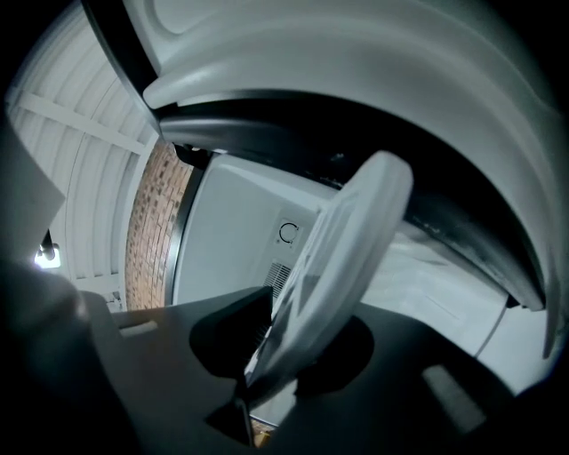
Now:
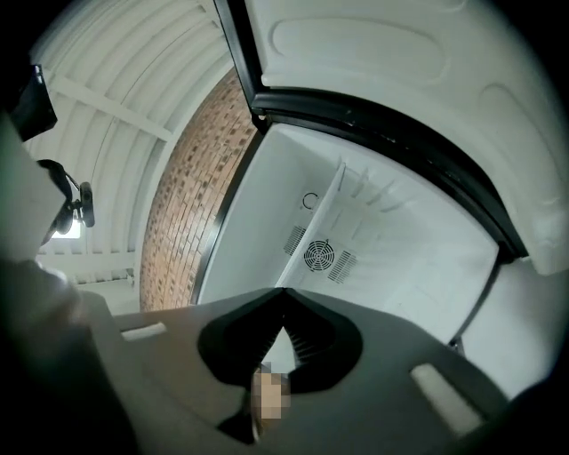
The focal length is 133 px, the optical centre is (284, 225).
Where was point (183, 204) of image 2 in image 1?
[158, 227]
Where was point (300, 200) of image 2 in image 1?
[275, 232]
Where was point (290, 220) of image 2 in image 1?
[265, 256]
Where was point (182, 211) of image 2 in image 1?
[157, 233]
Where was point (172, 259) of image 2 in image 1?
[153, 285]
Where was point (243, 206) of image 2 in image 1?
[193, 274]
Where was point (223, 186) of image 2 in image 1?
hidden
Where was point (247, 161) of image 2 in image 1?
[184, 219]
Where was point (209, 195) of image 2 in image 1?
hidden
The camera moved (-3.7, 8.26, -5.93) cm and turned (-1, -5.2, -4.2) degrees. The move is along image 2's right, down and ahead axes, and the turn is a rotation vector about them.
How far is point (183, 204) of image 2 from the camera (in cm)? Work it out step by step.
Match in image 1: (158, 227)
Lens distortion: too large to triangulate
Depth by eye ~ 76.6 cm
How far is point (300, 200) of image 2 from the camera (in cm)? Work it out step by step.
Match in image 1: (275, 232)
Lens distortion: small
With the camera's turn undone = (275, 232) rotated by (1, 5.2, 4.2) degrees = (287, 229)
Parallax in y = 229 - 200 = 29 px
Pixels from centre = 229 - 225 = 4 px
Depth = (focal length * move down - pixels from centre * move ahead) / parallax = (133 * 8.26 - 4 * (-5.93)) / 29 = (1098.58 - (-23.72)) / 29 = 1122.3 / 29 = 38.7 cm
